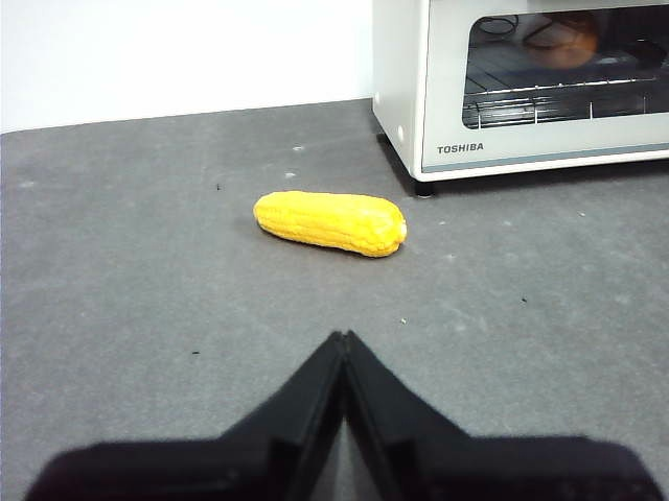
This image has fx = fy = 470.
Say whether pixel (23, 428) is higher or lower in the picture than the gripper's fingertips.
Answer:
Lower
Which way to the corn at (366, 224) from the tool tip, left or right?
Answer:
right
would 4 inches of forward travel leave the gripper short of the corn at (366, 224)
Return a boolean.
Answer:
True
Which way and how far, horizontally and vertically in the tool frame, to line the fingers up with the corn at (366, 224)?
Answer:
0.7 inches right and 1.3 inches down
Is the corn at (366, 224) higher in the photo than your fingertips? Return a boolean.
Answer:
True
